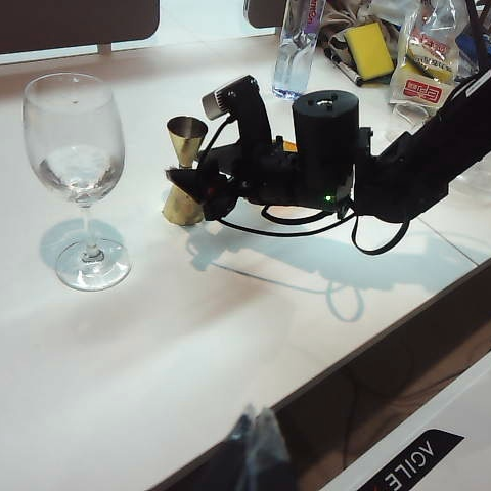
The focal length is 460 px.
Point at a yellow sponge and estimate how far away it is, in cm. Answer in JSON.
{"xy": [365, 40], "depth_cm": 94.3}
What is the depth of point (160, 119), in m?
0.728
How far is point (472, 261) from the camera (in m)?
0.636
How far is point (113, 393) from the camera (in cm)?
41.1
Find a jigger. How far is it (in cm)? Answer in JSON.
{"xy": [187, 132], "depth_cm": 50.9}
